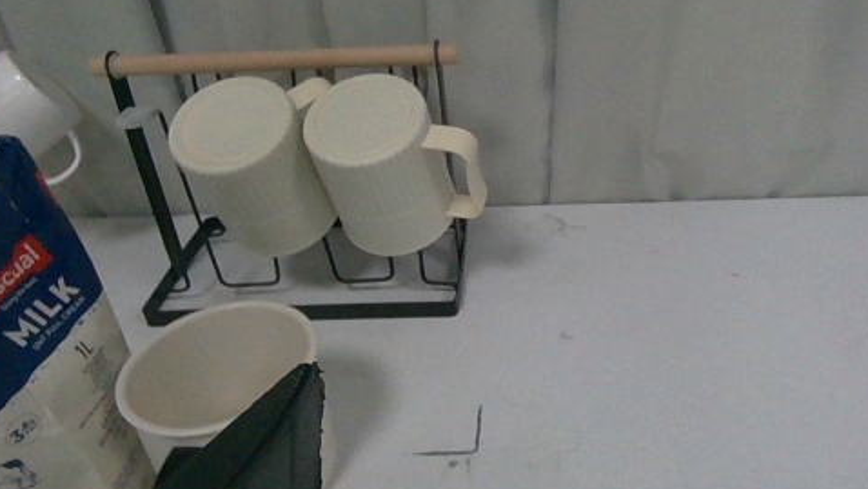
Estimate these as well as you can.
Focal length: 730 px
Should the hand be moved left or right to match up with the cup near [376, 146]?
left
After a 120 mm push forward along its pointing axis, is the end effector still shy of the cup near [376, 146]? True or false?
True
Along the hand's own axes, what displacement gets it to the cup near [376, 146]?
Left: 97 mm; down: 109 mm; forward: 300 mm
